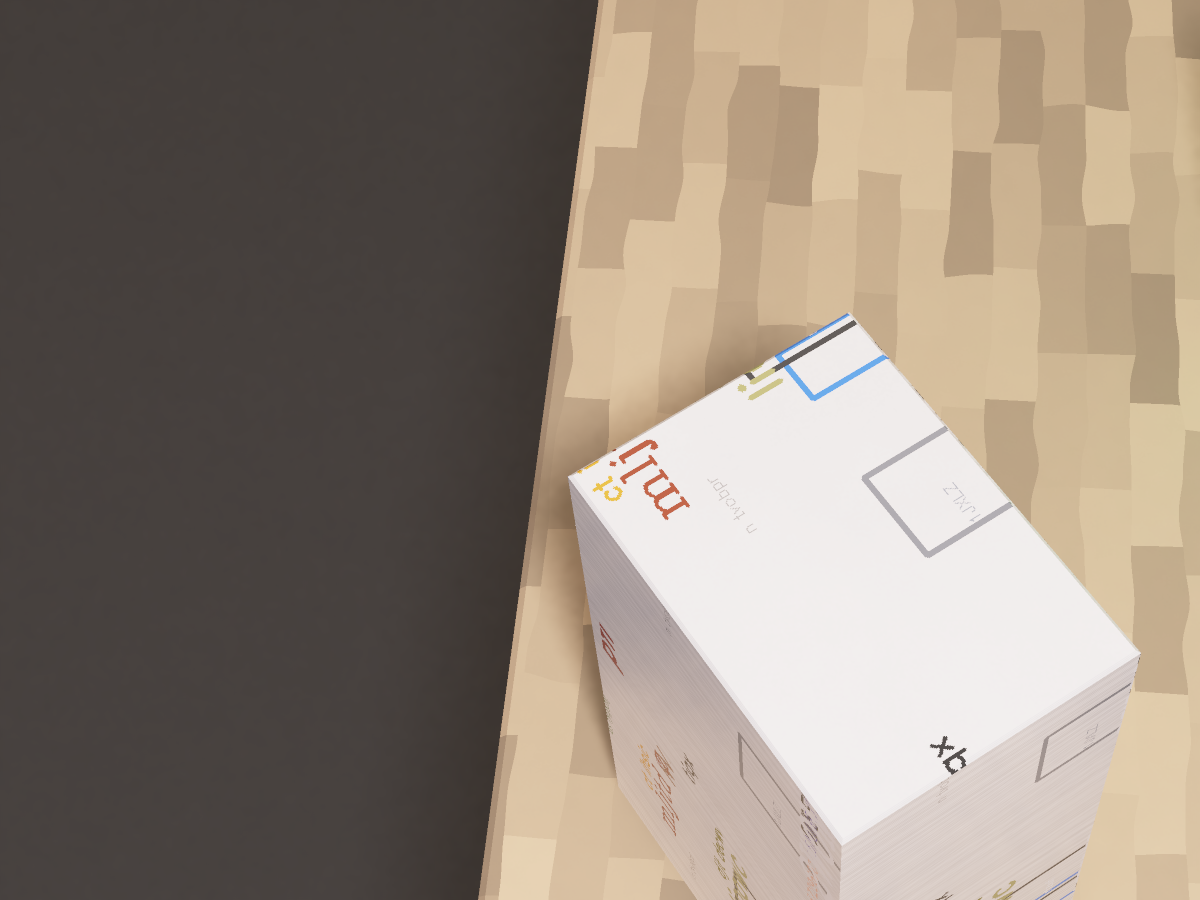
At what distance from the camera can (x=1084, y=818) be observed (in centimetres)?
52.2

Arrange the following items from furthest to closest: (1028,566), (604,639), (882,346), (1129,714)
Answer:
(882,346) > (1129,714) > (604,639) > (1028,566)

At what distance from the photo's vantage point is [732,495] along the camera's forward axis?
0.479m

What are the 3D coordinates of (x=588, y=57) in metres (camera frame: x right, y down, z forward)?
(-0.008, -0.263, 1.621)

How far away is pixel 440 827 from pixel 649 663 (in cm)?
86.2

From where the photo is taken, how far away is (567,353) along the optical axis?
2.267 ft

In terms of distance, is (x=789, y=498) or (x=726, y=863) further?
(x=726, y=863)

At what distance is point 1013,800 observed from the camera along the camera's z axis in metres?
0.481

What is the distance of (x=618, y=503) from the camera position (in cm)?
47.9

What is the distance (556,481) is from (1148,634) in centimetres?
16.4

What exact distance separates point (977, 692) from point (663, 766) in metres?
0.118

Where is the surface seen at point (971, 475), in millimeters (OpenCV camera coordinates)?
(73, 5, 477)

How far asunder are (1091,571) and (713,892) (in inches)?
5.61

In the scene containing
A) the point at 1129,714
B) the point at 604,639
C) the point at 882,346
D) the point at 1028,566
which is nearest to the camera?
the point at 1028,566

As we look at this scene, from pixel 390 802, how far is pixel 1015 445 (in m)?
0.757

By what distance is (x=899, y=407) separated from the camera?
1.595 feet

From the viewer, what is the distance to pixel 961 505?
1.555 ft

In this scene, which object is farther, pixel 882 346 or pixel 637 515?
pixel 882 346

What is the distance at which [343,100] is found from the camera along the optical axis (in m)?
1.617

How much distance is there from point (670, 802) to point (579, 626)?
0.089 metres

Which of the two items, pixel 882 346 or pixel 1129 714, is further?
pixel 882 346

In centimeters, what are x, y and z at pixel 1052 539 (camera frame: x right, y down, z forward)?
(12.1, 2.4, 65.0)

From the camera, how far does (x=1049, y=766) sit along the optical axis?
47.8cm
